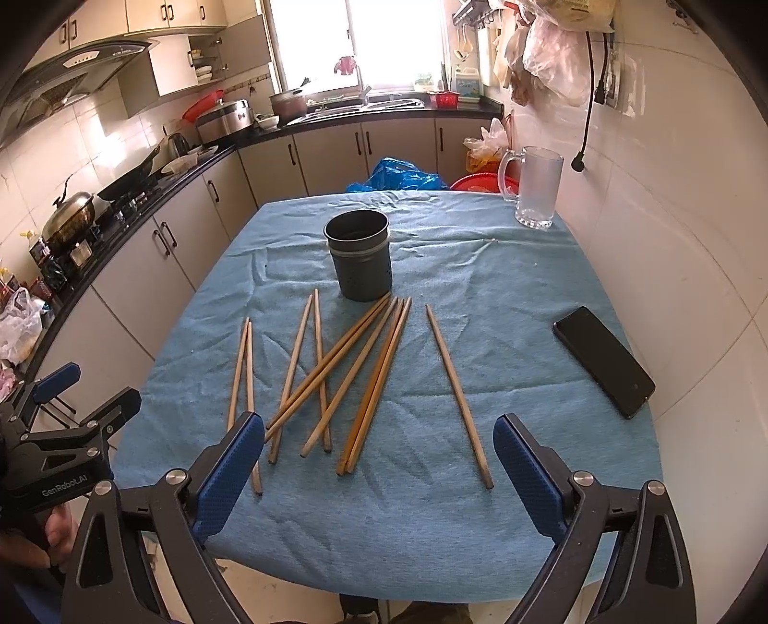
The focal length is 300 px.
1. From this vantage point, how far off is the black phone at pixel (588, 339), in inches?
It's roughly 12.2 in from the lens.
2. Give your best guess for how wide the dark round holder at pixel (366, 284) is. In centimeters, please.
Something like 7.0 cm.
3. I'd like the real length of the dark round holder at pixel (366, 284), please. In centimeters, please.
Best guess, 12.4 cm.
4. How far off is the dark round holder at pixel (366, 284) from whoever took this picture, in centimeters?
I'd say 37.6 cm.
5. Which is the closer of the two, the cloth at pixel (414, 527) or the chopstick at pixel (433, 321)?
Going with the cloth.
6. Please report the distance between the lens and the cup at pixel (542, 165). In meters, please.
About 0.396 m.
